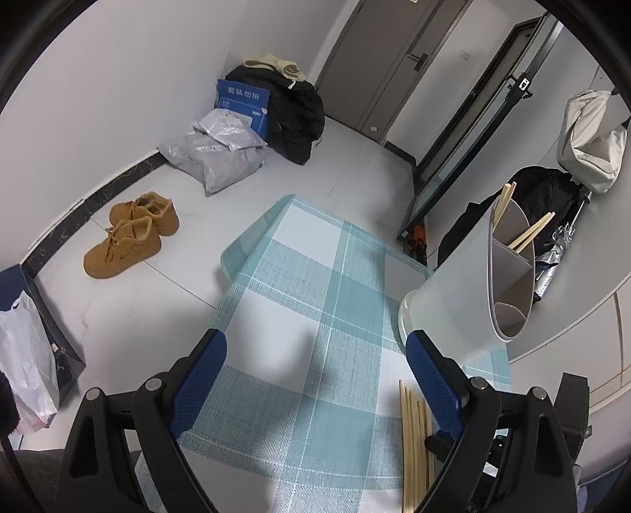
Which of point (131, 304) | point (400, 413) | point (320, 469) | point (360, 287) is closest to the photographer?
point (320, 469)

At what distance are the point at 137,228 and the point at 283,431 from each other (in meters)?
0.680

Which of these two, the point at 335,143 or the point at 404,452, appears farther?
the point at 335,143

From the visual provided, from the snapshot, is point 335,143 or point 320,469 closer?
point 320,469

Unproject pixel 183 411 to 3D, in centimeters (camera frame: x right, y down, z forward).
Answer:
(-4.4, 4.8, 6.3)

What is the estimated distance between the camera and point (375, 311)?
0.260 meters

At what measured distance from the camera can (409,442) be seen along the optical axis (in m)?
0.174

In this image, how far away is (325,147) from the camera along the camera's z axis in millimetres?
1545

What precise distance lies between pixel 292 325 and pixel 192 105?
1.092 meters

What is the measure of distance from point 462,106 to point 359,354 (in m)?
2.167

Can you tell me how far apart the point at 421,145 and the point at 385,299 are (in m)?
2.332

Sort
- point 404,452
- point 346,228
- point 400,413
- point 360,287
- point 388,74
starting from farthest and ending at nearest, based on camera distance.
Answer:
point 388,74, point 346,228, point 360,287, point 400,413, point 404,452

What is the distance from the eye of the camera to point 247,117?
96.8 centimetres

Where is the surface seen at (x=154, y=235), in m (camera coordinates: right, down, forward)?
(-0.464, -0.097, 0.587)

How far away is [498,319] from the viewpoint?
17.1cm

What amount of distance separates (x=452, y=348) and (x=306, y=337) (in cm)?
13.9

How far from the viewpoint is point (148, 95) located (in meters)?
0.536

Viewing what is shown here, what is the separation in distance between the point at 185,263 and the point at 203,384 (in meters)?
0.668

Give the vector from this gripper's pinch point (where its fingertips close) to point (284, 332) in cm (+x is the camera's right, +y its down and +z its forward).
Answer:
(-2.5, 1.9, 7.1)

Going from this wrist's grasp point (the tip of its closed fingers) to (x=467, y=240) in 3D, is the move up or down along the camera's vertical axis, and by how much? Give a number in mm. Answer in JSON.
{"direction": "up", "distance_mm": 61}

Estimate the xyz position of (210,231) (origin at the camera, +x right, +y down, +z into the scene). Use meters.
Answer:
(-0.348, -0.127, 0.755)

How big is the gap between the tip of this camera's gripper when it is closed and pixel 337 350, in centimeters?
9.2

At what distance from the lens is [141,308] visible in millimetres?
519

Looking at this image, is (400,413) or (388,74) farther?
(388,74)

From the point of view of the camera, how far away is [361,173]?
4.917 feet

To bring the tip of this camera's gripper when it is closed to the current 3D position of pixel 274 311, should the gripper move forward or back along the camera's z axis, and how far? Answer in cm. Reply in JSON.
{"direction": "forward", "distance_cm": 7.9}

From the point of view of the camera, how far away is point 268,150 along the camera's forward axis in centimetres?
121.4
